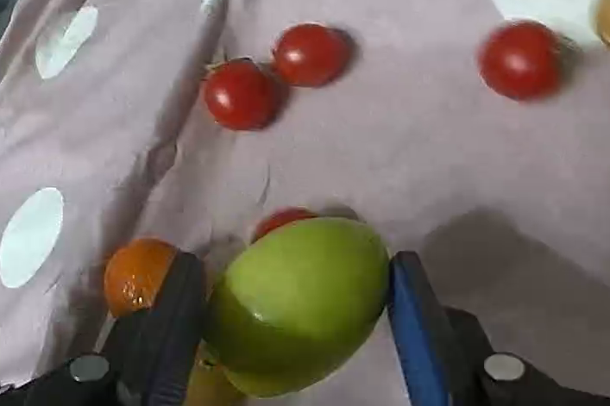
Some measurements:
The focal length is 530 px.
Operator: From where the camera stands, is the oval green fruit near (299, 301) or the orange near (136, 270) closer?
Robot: The oval green fruit.
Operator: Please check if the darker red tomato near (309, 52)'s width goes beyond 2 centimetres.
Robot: Yes.
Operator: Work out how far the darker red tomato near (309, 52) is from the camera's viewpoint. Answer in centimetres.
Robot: Around 21.7 centimetres.
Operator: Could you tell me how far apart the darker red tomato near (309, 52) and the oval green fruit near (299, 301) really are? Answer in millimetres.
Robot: Around 131 millimetres.
